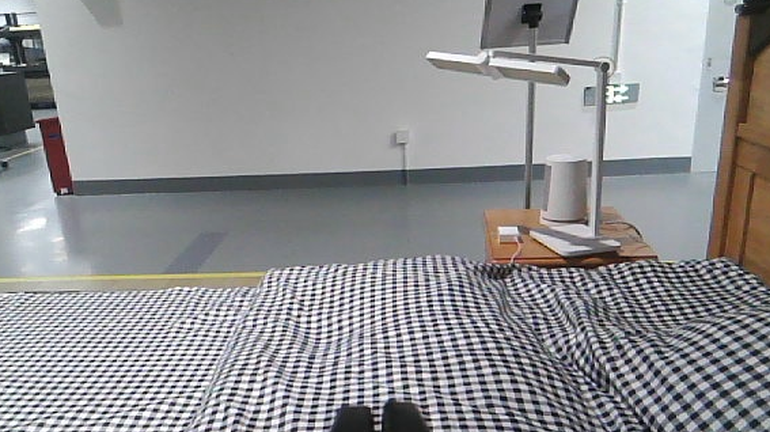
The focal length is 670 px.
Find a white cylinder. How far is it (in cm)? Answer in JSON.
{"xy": [565, 188], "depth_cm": 185.3}
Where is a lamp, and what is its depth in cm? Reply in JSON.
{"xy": [504, 65], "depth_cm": 140.6}
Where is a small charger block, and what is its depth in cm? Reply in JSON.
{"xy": [509, 231], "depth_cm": 180.6}
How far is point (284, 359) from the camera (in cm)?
105.7
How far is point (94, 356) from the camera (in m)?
1.268
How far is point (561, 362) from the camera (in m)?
1.056
